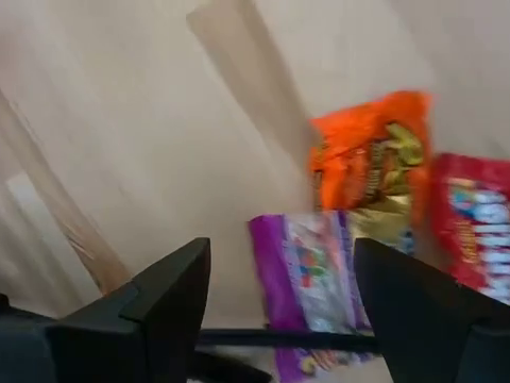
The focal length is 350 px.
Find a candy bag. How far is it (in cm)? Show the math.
Pixel: (371, 165)
Endpoints: (310, 157), (429, 157)
Size in pixels = 429 - 310 = 119 px
True size ≈ 5.0 cm
Depth = focal length · true size / size in pixels = 350 · 5.0 / 119 = 14.7 cm
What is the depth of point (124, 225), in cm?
14.7
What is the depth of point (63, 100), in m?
0.15
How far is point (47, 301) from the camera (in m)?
0.14
